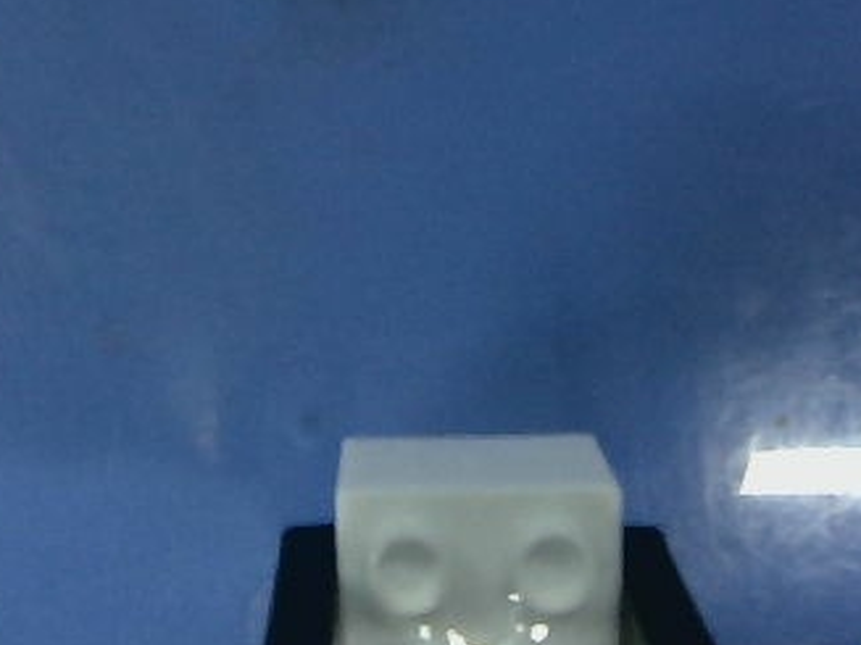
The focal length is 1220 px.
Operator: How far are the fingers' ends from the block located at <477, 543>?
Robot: Estimated at 0.036 meters.
